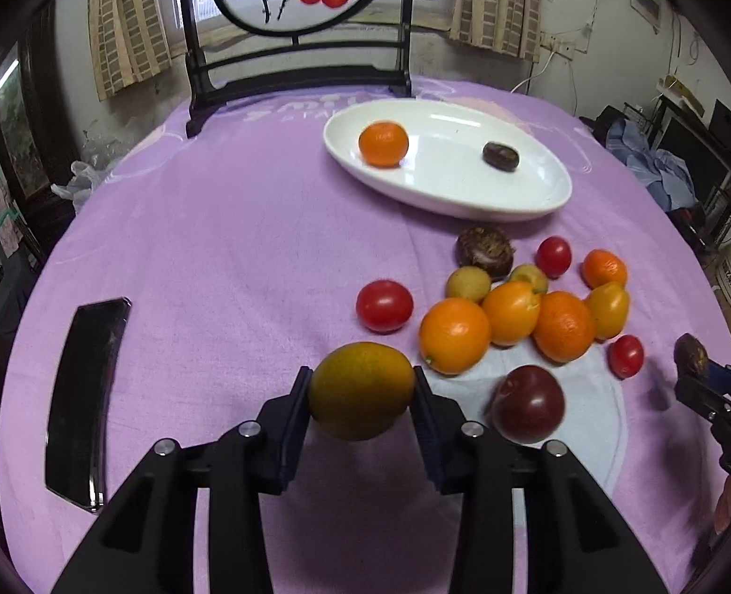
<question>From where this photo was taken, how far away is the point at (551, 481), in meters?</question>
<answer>0.051 m.</answer>
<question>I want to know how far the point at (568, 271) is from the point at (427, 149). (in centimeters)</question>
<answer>18.9 cm.</answer>
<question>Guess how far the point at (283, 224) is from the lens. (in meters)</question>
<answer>0.206 m.</answer>
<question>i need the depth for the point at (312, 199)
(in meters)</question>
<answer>0.224 m.</answer>
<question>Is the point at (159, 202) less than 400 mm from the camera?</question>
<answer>Yes.</answer>
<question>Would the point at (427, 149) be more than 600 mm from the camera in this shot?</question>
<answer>No.</answer>
